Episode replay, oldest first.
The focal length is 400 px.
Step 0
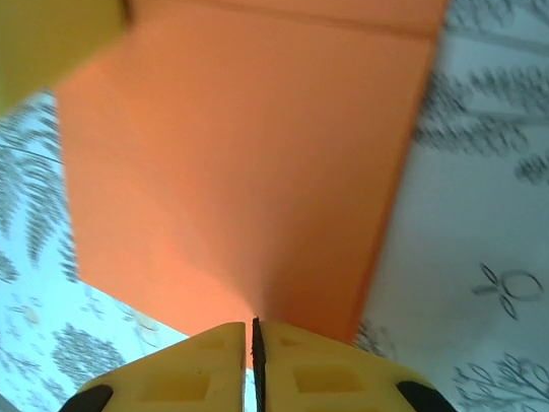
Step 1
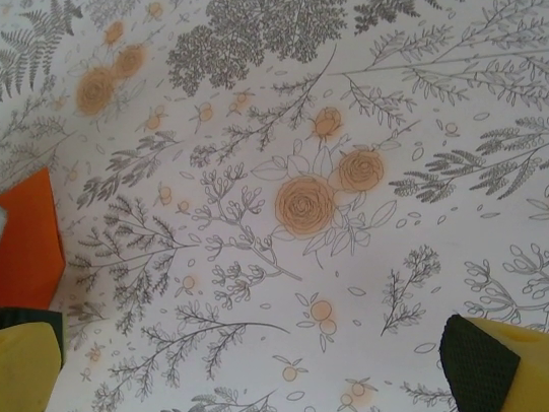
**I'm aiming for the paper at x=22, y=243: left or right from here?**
left

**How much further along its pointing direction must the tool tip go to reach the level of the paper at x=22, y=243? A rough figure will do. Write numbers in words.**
twenty-three centimetres

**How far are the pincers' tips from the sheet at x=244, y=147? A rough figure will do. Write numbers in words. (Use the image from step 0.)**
four centimetres

